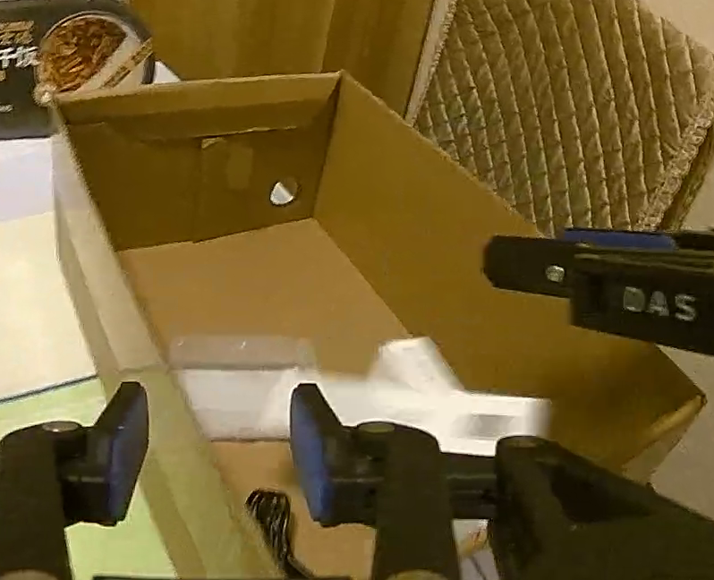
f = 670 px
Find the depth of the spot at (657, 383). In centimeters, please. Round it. Around 30 centimeters.
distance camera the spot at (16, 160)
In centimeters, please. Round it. Around 52 centimeters.
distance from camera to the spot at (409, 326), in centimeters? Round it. Around 47 centimeters.
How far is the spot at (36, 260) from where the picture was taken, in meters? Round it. Around 0.43 meters.
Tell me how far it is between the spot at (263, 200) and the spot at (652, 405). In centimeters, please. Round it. Around 32 centimeters.
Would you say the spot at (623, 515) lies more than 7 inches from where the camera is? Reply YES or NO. NO.
